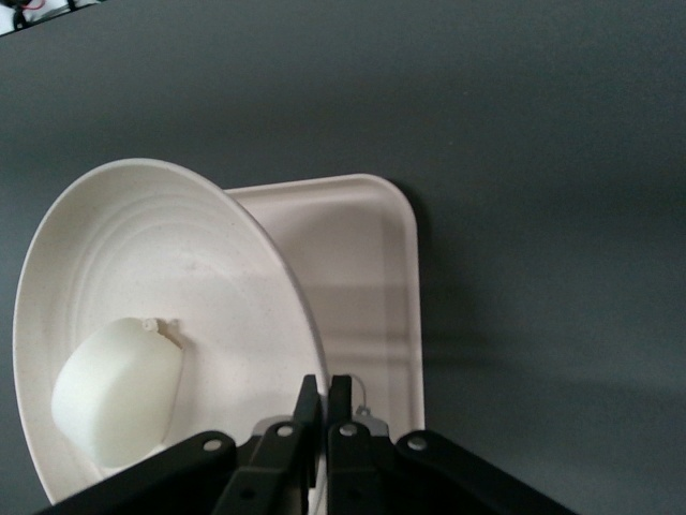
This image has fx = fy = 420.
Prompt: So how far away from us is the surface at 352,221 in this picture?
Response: 261 millimeters.

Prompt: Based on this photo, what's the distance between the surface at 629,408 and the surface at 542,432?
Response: 45 millimeters.

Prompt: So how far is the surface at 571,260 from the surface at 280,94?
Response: 207 millimeters.

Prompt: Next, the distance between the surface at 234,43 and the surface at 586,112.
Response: 232 millimeters.

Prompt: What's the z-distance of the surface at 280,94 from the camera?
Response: 279 millimeters.

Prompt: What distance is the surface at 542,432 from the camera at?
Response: 226 millimeters.

